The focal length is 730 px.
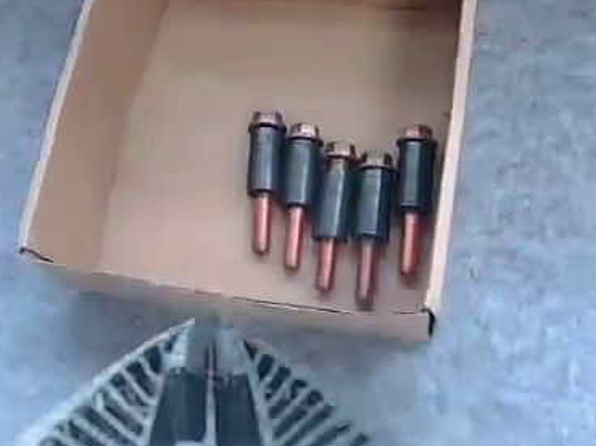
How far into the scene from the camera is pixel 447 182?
0.985 feet

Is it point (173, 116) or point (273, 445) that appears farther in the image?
point (173, 116)

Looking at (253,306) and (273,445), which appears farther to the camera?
(253,306)

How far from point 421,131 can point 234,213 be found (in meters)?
0.11

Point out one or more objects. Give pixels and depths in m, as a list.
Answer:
- cardboard box (74, 148): 0.367 m

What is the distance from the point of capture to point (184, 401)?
0.11 m

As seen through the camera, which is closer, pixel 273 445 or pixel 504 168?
pixel 273 445

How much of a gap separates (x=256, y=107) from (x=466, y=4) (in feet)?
0.43

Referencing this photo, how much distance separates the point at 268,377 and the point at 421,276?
249 millimetres

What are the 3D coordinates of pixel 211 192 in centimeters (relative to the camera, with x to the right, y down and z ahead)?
(-4.7, -1.7, 39.3)

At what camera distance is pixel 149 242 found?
0.39 meters

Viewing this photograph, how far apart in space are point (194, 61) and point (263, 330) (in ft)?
0.54

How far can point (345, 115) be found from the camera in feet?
1.27

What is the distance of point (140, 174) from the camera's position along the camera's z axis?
406mm

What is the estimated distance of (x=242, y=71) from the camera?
16.25 inches

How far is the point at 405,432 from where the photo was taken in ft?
1.10

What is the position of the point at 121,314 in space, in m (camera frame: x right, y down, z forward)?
(-0.093, 0.048, 0.386)

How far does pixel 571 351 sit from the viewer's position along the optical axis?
1.078 ft
